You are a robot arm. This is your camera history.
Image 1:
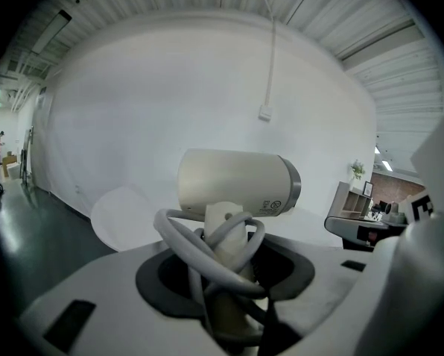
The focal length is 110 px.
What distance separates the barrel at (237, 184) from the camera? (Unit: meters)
0.091 m

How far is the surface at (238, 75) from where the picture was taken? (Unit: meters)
0.640 m

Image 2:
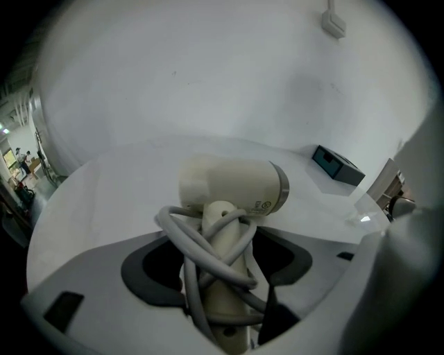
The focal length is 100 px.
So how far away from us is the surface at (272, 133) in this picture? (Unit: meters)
0.353 m

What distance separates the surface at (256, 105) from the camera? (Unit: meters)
0.299 m

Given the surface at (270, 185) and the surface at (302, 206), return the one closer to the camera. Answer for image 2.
the surface at (270, 185)

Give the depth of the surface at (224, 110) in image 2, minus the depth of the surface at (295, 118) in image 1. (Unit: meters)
-0.399 m

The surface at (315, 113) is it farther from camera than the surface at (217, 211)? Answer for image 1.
yep

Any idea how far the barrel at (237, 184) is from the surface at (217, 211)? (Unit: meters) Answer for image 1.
0.027 m

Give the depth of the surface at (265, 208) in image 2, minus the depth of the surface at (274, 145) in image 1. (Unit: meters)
-0.658 m

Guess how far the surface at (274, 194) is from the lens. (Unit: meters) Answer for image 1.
0.093 m

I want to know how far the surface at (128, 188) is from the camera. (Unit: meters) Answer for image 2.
0.174 m

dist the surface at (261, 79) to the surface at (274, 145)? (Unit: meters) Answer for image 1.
0.518 m

